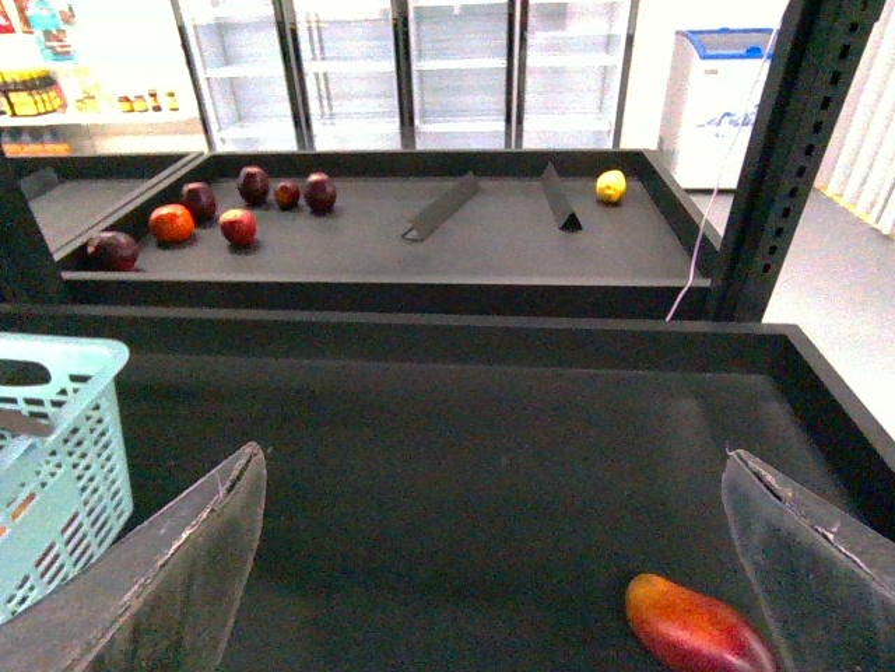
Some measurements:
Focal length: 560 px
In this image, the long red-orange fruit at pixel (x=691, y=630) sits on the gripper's right.
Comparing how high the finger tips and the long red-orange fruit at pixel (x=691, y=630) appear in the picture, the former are higher.
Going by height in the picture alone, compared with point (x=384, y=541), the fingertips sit higher.
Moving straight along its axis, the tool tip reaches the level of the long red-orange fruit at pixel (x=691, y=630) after 188 mm.
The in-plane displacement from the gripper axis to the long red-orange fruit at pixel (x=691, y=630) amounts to 184 mm right and 344 mm down.
